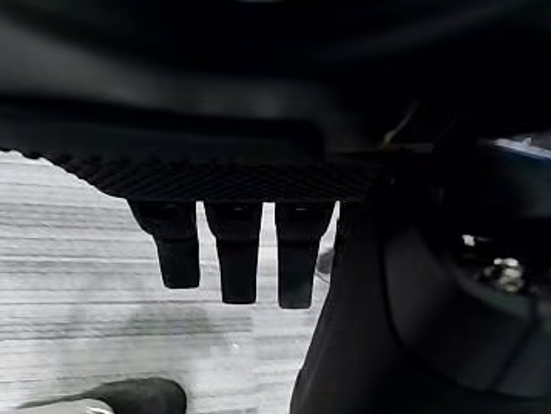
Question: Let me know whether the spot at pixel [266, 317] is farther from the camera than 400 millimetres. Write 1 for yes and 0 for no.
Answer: 1

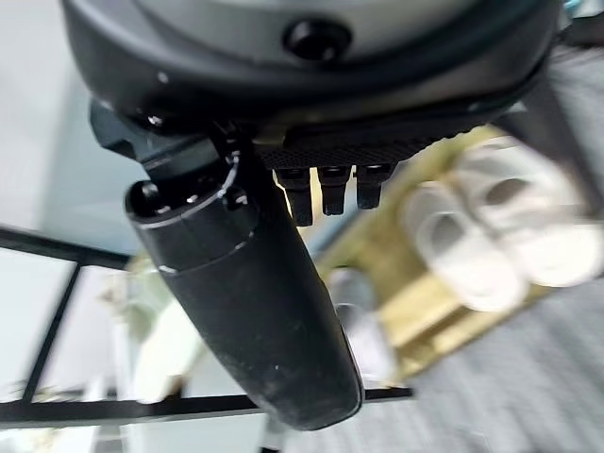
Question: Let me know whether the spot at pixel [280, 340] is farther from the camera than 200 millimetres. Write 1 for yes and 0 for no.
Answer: 0

